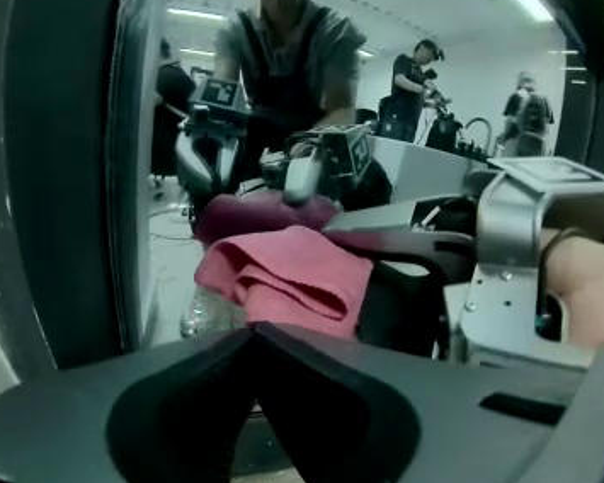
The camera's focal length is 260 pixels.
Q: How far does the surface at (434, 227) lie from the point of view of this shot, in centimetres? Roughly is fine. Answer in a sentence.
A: The camera is separated from the surface at (434, 227) by 15 centimetres.
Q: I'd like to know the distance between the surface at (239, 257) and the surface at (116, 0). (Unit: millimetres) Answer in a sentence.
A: A straight line from the surface at (239, 257) to the surface at (116, 0) would be 195 millimetres long.
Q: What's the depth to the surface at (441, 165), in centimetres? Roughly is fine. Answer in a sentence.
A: From the viewpoint of this photo, the surface at (441, 165) is 125 centimetres away.
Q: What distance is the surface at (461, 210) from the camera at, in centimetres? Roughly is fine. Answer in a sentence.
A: In camera coordinates, the surface at (461, 210) has a depth of 15 centimetres.
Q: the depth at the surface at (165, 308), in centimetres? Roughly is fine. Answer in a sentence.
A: Relative to the camera, the surface at (165, 308) sits at a depth of 67 centimetres.
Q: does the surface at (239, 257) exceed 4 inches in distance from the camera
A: Yep
